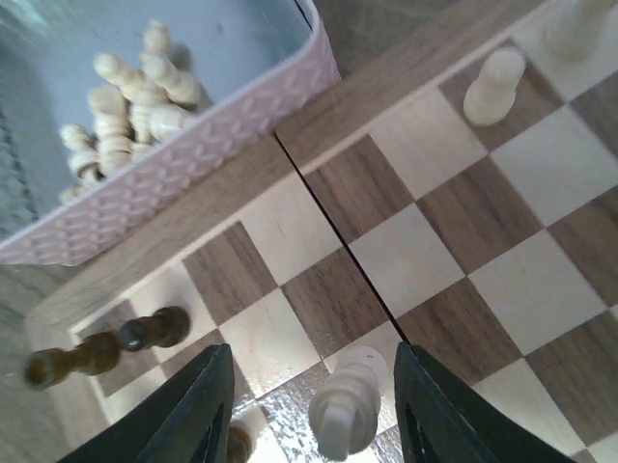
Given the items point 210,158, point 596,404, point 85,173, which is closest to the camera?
point 596,404

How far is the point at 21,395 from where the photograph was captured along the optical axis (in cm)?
19.5

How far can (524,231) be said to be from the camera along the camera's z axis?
0.407 ft

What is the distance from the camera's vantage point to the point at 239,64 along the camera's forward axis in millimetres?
179

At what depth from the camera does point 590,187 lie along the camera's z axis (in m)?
0.12

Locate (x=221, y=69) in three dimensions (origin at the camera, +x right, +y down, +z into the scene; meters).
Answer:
(-0.041, -0.078, 0.181)

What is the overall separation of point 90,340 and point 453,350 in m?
0.14

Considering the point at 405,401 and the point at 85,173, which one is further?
the point at 85,173

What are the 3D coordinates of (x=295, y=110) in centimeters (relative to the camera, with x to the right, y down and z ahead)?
(-0.4, -4.8, 14.9)

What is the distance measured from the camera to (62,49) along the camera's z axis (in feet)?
0.67

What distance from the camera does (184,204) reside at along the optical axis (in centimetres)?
15.4

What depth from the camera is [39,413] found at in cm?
19.1

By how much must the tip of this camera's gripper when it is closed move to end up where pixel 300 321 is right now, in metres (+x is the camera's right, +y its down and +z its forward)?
(-0.004, -0.001, 0.043)

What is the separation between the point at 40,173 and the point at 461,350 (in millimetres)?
220

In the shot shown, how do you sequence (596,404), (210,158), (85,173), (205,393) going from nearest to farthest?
1. (205,393)
2. (596,404)
3. (210,158)
4. (85,173)

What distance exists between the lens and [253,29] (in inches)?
7.05

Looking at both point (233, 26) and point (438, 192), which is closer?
point (438, 192)

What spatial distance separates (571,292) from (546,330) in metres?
0.01

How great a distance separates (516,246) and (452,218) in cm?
2.2

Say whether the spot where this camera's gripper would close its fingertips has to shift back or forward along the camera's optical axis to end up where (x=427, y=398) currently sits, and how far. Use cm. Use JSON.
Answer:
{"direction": "back", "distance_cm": 2.5}

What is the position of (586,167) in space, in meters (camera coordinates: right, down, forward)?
(0.091, -0.021, 0.122)

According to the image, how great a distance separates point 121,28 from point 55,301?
0.470ft

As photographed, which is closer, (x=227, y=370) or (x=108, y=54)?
(x=227, y=370)

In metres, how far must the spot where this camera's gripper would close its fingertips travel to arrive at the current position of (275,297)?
0.05

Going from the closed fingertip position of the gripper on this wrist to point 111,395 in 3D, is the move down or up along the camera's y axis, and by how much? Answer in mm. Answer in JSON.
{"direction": "down", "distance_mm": 34}

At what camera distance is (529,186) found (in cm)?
12.5

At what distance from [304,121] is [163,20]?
0.11 m
